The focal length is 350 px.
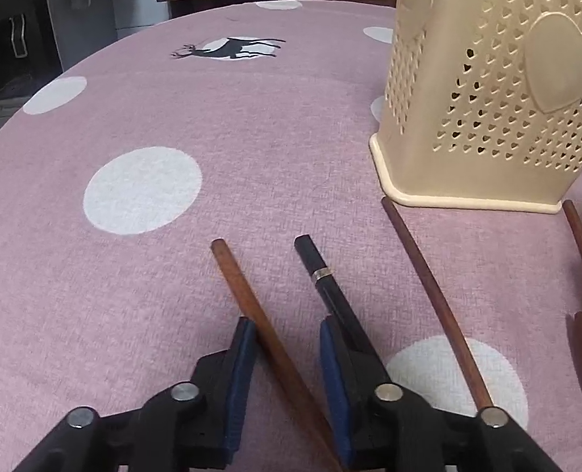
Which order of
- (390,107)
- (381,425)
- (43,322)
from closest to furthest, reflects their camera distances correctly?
(381,425) < (43,322) < (390,107)

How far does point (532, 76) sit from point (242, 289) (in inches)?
6.09

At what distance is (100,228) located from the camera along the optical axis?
0.520 feet

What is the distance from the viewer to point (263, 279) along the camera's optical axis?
145 mm

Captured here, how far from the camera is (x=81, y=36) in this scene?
0.600 meters

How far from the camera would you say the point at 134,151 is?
0.197 m

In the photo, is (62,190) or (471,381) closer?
(471,381)

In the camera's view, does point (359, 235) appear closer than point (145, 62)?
Yes

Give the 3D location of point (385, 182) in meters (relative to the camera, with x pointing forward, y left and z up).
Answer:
(0.180, -0.051, 0.029)

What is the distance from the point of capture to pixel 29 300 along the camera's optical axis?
0.425 feet

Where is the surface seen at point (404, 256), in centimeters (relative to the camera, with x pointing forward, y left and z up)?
(15.6, -5.2, -0.9)

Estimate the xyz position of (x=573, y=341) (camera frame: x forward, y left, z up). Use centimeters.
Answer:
(12.6, -14.2, -5.3)

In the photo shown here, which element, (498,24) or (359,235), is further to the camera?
(359,235)

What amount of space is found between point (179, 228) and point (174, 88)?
15.0 centimetres

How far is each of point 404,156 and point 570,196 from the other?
0.509 ft

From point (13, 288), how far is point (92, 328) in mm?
57

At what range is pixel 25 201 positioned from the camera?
0.556 feet

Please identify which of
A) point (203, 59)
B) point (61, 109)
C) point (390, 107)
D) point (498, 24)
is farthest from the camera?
point (203, 59)

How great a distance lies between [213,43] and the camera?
31.4cm

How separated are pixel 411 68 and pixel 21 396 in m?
0.220

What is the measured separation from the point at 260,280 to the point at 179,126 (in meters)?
0.130

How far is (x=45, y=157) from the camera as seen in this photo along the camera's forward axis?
19.6 cm

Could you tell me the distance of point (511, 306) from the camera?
140mm
